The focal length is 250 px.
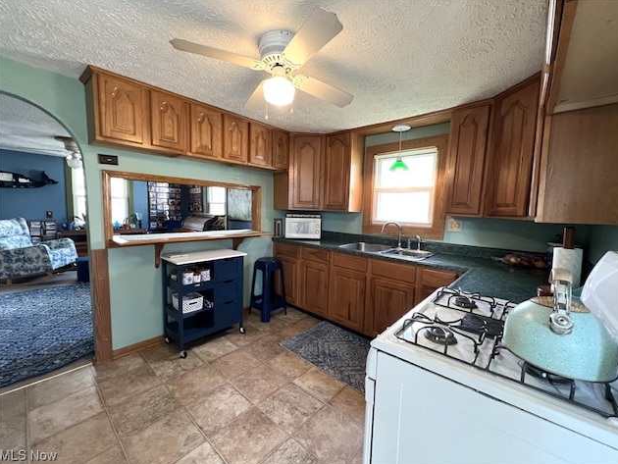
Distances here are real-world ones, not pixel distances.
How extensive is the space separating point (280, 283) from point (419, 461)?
264 centimetres

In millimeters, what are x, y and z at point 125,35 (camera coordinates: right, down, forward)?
(-1018, -1086, 1409)

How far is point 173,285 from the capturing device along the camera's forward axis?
2.37 m

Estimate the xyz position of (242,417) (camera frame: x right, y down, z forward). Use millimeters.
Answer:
(-430, 1206, 1636)

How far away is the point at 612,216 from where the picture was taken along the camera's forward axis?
874 millimetres

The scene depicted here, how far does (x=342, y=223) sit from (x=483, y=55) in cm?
222

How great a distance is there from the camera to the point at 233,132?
258cm

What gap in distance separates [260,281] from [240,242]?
632mm

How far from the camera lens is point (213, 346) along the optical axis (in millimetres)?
2443

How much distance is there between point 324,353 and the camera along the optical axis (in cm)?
236

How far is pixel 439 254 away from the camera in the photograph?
101 inches

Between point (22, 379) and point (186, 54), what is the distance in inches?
104

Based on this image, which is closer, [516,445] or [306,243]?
[516,445]

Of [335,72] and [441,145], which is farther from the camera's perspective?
[441,145]

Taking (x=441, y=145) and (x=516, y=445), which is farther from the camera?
(x=441, y=145)

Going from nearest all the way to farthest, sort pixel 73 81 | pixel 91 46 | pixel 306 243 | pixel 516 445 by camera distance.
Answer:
pixel 516 445 → pixel 91 46 → pixel 73 81 → pixel 306 243

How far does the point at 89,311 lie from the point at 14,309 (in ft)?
2.99

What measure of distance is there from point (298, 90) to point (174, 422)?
247 centimetres

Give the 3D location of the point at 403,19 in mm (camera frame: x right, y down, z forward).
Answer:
(452, -1015, 1209)

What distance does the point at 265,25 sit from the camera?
1.27m

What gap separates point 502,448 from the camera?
64 cm

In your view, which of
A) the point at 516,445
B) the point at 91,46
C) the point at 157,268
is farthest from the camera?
the point at 157,268

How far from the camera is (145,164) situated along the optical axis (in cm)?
230
